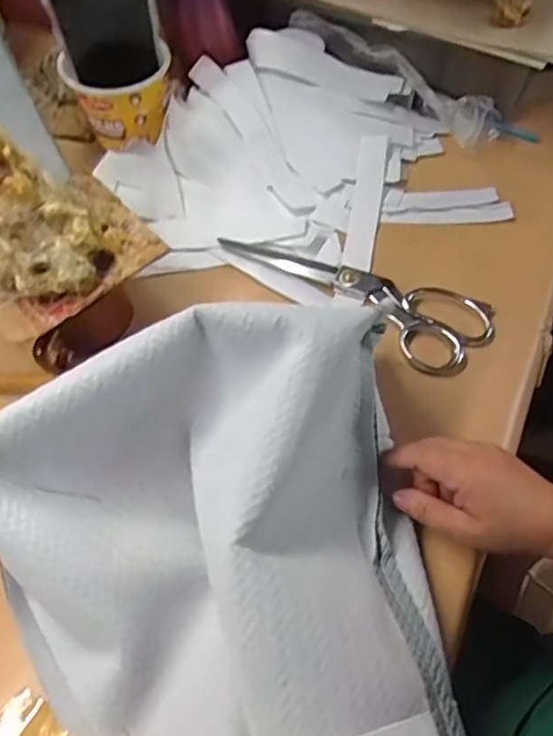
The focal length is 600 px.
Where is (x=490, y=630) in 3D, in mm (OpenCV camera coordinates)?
(159, 196, 424)

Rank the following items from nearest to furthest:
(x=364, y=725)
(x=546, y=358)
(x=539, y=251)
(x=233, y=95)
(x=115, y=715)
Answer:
(x=364, y=725)
(x=115, y=715)
(x=546, y=358)
(x=539, y=251)
(x=233, y=95)

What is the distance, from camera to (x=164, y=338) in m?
0.355

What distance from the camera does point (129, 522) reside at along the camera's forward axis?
1.215ft

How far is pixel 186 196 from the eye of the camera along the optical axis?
57.8cm

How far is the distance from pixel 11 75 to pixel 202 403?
0.316 metres

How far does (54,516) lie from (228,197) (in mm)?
333

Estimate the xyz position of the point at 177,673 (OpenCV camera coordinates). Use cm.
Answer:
(-5.5, 17.2, 33.5)

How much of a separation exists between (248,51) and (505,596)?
58.7 centimetres

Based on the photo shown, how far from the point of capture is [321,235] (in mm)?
548

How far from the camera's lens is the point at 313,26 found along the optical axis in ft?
2.002

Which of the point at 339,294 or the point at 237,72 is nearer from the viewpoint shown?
the point at 339,294

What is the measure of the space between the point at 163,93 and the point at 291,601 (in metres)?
0.486

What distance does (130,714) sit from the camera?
33.0 centimetres

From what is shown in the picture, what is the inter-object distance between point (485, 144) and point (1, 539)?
52.3 cm

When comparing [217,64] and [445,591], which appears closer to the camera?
[445,591]

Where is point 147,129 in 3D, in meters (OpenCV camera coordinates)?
(-0.120, -0.226, 0.602)

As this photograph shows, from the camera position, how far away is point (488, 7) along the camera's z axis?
1.754ft

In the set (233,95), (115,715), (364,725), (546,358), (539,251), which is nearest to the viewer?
(364,725)

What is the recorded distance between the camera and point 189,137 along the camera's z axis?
575 millimetres

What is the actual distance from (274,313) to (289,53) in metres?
0.367

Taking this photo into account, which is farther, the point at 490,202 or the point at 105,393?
the point at 490,202

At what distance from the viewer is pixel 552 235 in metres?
0.535
